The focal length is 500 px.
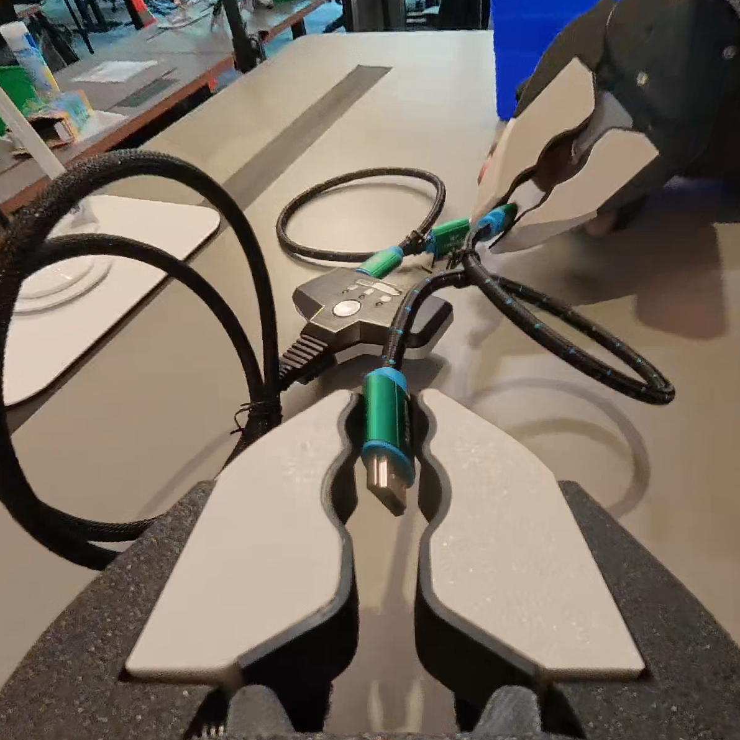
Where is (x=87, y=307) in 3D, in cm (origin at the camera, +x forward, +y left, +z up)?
(35.8, 19.2, 3.9)

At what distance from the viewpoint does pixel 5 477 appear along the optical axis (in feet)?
0.39

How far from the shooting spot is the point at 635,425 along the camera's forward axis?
0.23 meters

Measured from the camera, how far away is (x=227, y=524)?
0.08m

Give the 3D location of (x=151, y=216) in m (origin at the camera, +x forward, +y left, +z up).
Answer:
(0.442, 0.180, 0.122)

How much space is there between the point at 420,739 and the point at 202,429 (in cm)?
24.1

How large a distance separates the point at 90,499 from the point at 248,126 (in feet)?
1.46

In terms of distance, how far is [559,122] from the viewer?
275 millimetres

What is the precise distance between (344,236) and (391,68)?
34.8cm

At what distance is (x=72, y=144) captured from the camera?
172.4cm

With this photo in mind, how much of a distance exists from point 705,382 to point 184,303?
316mm

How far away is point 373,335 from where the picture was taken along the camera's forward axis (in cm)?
26.4

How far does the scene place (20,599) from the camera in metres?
0.21

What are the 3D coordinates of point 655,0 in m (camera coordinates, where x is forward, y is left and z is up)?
(0.267, -0.141, 0.177)

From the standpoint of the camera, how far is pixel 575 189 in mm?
273

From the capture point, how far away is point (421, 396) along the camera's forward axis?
0.12 meters
